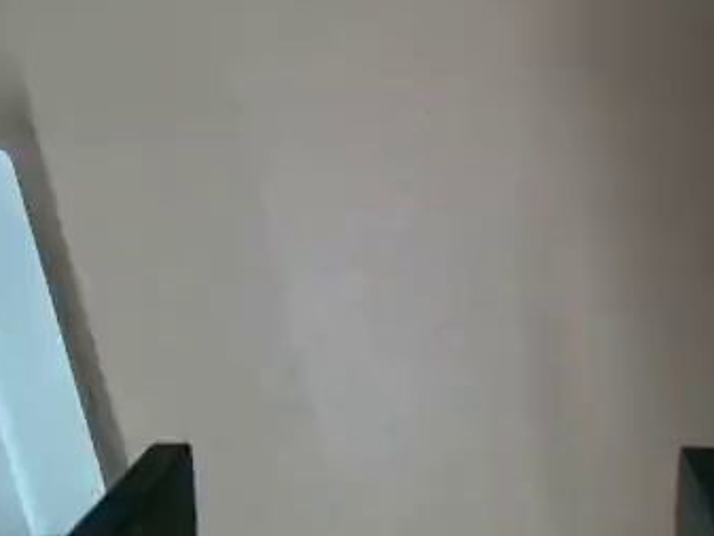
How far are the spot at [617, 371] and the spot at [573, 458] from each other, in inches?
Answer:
approx. 2.9 in
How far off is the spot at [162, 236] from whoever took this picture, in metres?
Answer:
approx. 0.626 m
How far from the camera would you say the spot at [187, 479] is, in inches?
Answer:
approx. 5.8 in
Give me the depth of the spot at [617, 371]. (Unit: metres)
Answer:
approx. 0.588 m
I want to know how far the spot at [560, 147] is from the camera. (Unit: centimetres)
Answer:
approx. 56.2 cm
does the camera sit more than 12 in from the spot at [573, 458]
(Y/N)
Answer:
Y
